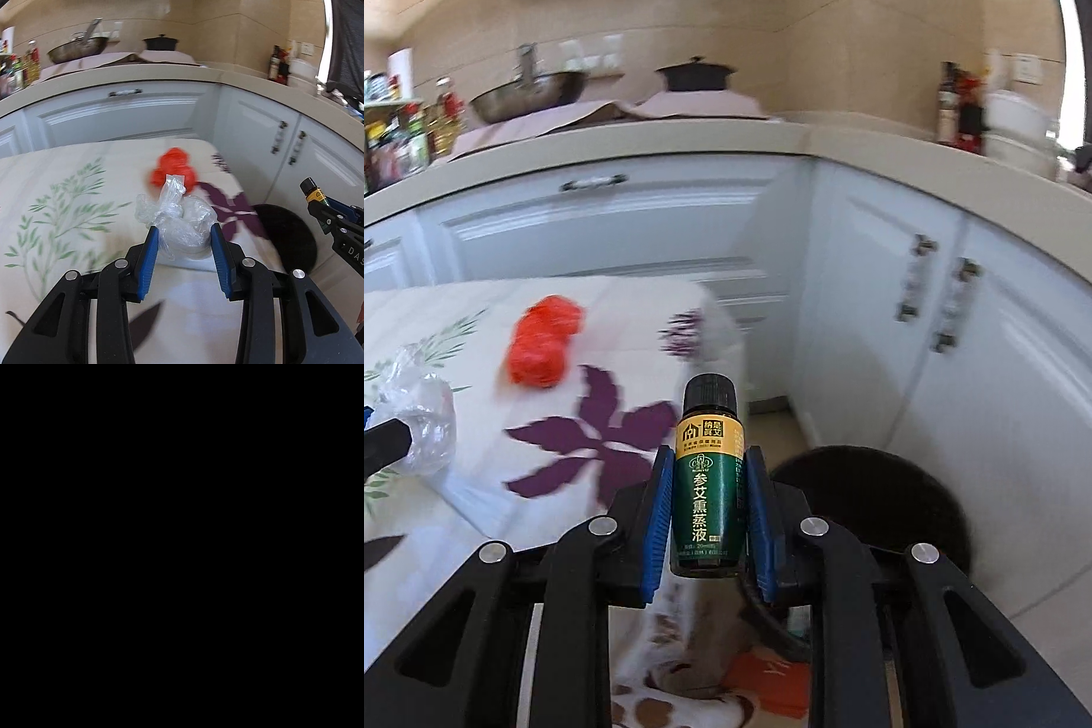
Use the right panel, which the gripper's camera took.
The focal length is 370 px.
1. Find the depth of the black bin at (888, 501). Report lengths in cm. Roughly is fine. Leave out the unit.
42
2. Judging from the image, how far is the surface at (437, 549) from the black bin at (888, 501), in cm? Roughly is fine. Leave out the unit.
48
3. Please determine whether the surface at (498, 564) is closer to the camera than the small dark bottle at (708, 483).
yes
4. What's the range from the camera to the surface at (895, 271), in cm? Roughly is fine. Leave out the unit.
46
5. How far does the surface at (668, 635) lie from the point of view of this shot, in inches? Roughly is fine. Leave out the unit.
9
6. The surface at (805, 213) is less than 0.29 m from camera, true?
no
